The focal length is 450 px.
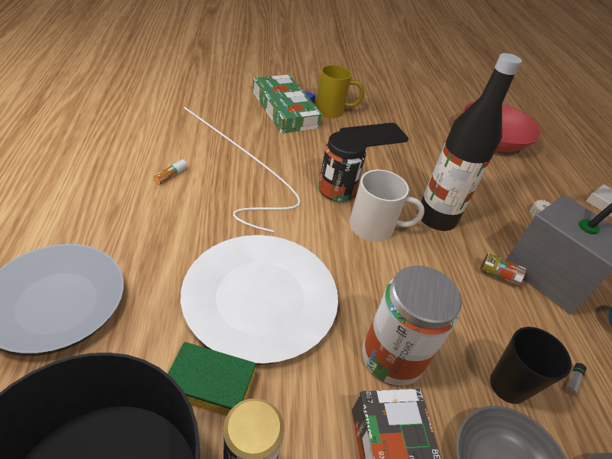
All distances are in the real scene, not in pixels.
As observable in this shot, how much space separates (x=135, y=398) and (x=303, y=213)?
404 millimetres

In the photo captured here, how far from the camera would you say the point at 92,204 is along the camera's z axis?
0.735 m

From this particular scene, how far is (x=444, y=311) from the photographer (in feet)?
1.597

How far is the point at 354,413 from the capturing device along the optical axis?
0.535 meters

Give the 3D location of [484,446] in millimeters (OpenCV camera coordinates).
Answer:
(213, 258, 535)

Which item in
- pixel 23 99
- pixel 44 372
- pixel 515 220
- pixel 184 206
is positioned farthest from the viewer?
pixel 23 99

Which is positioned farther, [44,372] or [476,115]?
[476,115]

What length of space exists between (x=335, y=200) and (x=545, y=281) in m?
0.367

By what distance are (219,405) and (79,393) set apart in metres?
0.148

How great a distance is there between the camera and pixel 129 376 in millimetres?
465

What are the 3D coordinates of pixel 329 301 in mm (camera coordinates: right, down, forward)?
(33, 102, 642)

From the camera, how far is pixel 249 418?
0.394 m

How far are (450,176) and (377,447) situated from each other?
0.433 m

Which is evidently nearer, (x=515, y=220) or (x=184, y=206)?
(x=184, y=206)

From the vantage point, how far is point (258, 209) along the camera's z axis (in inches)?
30.50

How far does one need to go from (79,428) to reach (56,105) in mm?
685

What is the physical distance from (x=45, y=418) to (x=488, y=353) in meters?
0.552

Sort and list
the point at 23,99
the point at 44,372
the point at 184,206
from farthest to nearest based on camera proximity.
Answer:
the point at 23,99, the point at 184,206, the point at 44,372

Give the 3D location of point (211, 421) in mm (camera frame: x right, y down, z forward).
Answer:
(-109, 222, 518)

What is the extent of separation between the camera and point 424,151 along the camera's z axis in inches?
38.28

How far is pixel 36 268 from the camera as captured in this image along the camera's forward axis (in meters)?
0.620

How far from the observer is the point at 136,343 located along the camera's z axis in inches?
22.61

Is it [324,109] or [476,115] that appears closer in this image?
[476,115]
